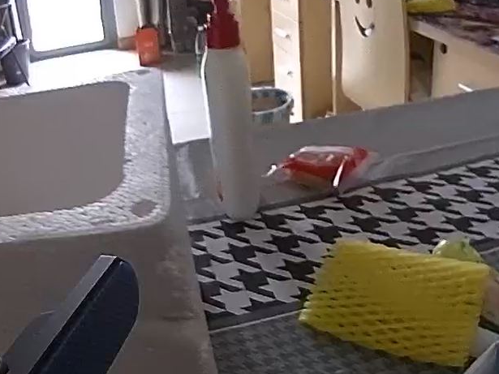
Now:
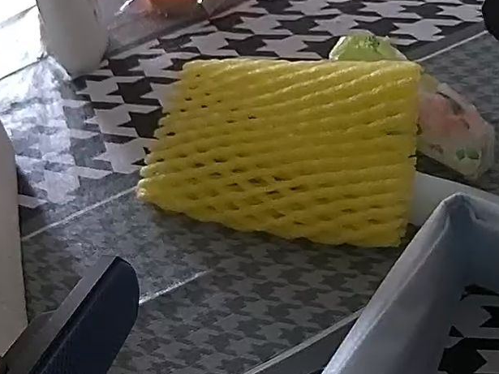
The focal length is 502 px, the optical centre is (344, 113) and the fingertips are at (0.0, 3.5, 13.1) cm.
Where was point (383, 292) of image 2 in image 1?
out of view
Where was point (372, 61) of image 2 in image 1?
[461, 260]
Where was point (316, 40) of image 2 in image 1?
[417, 229]
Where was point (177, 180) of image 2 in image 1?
[330, 314]
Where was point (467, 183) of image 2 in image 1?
out of view
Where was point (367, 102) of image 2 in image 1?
[456, 284]
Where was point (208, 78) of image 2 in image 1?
[355, 254]
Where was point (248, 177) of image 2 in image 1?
[378, 318]
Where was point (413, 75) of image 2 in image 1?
[485, 272]
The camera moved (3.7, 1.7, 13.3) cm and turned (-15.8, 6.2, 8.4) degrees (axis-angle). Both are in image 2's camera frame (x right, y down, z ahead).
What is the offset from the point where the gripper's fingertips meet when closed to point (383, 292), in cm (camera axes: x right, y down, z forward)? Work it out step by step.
In image 1: out of view, so can't triangulate
Depth ≈ 11.9 cm
Right of the camera ≈ 1.0 cm
Down from the camera ≈ 4.5 cm
From the fingertips = (right, down, depth) - fingertips = (1.0, 4.5, 11.9) - (0.0, 3.5, 13.1) = (1.0, 1.0, -1.2) cm
Between the fingers? yes
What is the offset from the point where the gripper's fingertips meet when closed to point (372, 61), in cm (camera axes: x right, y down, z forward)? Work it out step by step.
In image 1: (461, 260)
Lens distortion: too large to triangulate
Depth ≈ 18.6 cm
Right of the camera = (x - centre x) * depth / focal length = (372 - 344) * 18.6 / 502 = 1.0 cm
Down from the camera = (y - centre y) * depth / focal length = (61 - 113) * 18.6 / 502 = -1.9 cm
From the fingertips = (right, down, depth) - fingertips = (1.0, -1.9, 18.6) - (0.0, 3.5, 13.1) = (1.0, -5.4, 5.5) cm
Between the fingers? no
